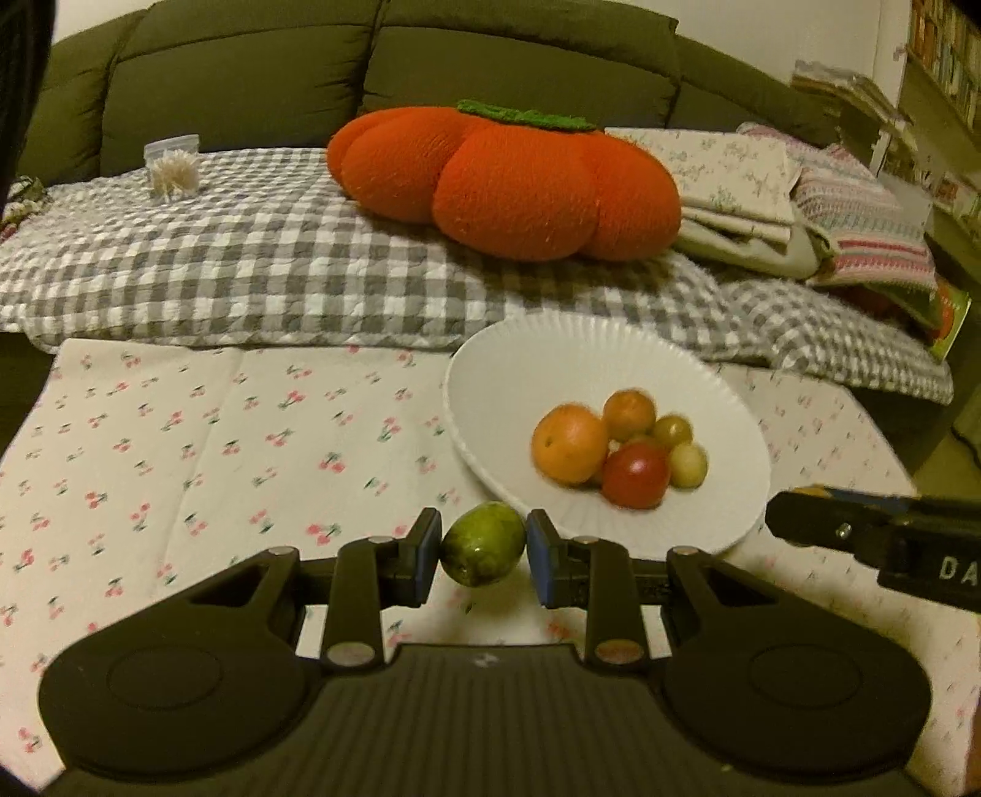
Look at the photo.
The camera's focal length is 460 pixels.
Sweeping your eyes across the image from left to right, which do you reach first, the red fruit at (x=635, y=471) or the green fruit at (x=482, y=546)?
the green fruit
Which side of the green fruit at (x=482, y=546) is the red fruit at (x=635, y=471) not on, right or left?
left
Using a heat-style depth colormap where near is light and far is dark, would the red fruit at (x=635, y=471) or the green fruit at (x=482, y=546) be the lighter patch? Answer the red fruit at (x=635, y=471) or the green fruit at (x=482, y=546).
the green fruit
